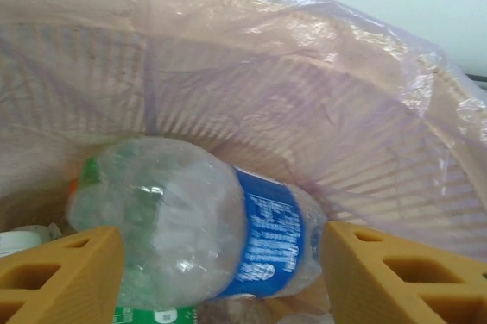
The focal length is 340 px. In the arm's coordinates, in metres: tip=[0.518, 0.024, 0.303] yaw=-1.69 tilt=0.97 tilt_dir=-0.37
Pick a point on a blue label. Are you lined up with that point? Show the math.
Blue label: pixel (269, 236)
Going straight down, the gripper lands at: (190, 246)
Offset right in the picture ≈ 0.035 m
Offset up in the picture ≈ 0.005 m
Picture right, in the arm's axes = (cos(yaw), sin(yaw)) = (cos(-1.69), sin(-1.69)) = (-0.119, -0.993)
Picture up, in the arm's axes = (-sin(yaw), cos(yaw)) = (0.993, -0.119)
Move = offset right · picture right + offset up · picture up = 0.035 · (-0.119, -0.993) + 0.005 · (0.993, -0.119) = (0.001, -0.035) m
New position = tip + move = (0.518, 0.024) + (0.001, -0.035) = (0.519, -0.011) m
Distance to move = √(0.001² + (-0.035)²) = 0.035 m
Lined up (within 0.02 m)? 0.035 ≥ 0.02, so no
